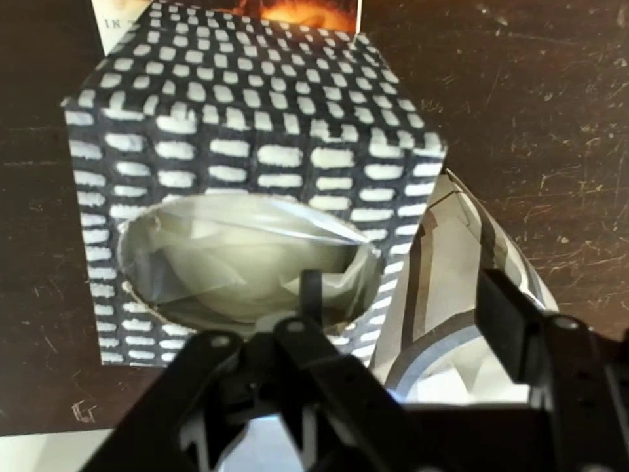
In camera coordinates, the surface at (10, 368) has a depth of 0.44 metres.
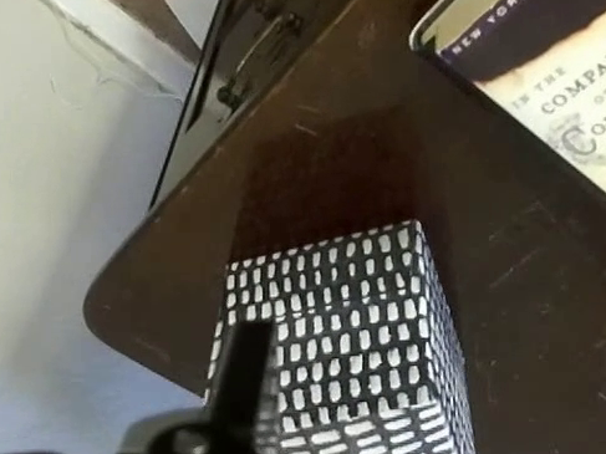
In camera coordinates, the dark patterned tissue box at (325, 314) has a depth of 0.43 metres.
